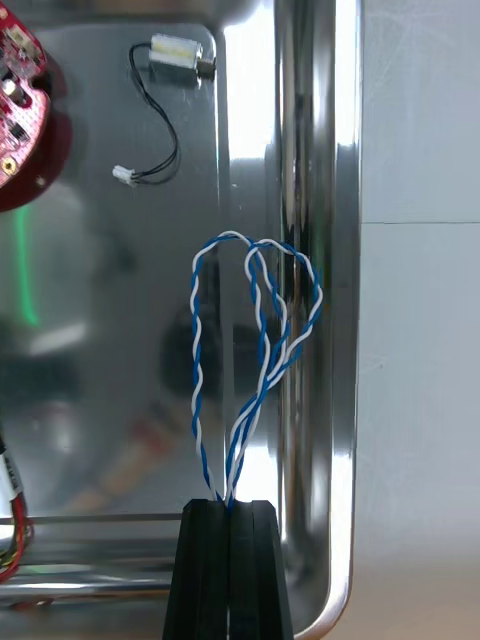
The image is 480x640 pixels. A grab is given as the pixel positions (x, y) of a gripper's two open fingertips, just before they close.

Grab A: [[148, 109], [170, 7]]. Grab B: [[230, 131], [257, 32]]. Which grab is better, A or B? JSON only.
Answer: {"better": "A", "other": "misses"}

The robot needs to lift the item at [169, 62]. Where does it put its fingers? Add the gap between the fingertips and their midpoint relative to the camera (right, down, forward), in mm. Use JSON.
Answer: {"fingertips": [[171, 101], [181, 23]], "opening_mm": 34, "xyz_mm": [-24, -115, 174]}

